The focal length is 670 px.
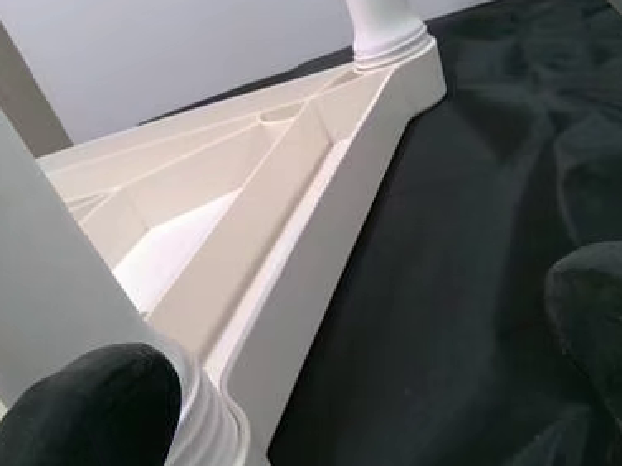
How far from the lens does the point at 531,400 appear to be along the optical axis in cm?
17.9

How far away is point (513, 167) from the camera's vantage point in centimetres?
30.4

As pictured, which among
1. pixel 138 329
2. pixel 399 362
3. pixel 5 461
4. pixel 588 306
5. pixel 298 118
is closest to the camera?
pixel 5 461

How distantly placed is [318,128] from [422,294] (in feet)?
0.550

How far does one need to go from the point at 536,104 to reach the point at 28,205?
0.285 meters

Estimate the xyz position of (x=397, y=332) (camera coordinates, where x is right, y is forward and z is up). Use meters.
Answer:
(0.030, 0.229, -0.035)

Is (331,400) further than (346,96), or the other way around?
(346,96)

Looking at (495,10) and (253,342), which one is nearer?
(253,342)

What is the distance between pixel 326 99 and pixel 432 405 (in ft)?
0.782

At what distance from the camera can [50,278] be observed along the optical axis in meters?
0.140

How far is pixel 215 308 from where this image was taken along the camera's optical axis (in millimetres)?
244

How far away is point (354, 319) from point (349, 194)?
0.065m

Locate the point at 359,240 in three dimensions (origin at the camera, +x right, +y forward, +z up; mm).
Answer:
(21, 294, -4)

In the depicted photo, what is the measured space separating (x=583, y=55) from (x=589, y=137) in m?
0.127

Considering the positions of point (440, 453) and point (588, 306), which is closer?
point (588, 306)

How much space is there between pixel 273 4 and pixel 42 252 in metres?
0.532

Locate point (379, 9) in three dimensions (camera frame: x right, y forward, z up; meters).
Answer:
(0.041, 0.407, 0.132)

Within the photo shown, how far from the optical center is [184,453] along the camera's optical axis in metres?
0.140

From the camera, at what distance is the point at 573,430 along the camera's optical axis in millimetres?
164

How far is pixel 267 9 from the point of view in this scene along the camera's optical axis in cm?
63.0

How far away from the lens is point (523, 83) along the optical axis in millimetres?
393

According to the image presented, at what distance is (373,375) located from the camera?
8.44 inches

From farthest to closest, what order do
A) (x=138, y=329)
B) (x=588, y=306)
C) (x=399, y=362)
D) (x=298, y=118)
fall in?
(x=298, y=118), (x=399, y=362), (x=138, y=329), (x=588, y=306)
